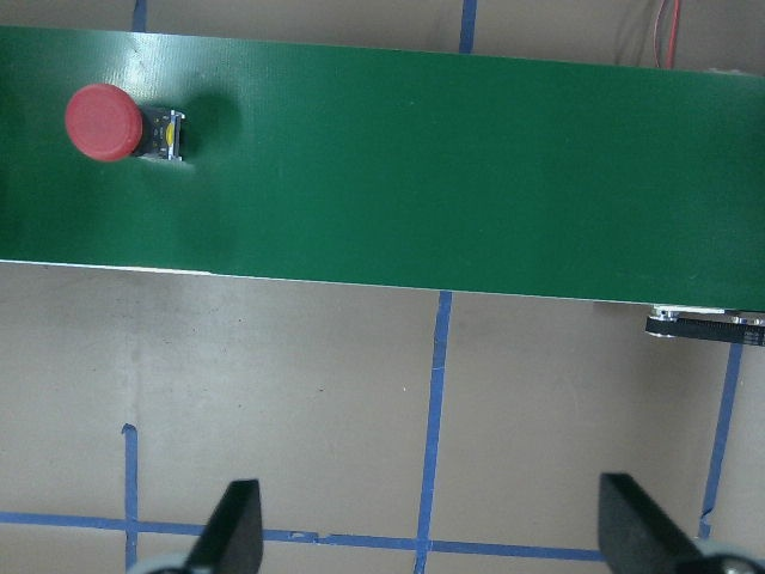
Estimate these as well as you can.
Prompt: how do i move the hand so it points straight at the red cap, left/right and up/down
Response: Correction is 6.2 inches to the left and 5.1 inches up.

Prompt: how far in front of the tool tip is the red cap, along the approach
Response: Around 5.4 inches to go.

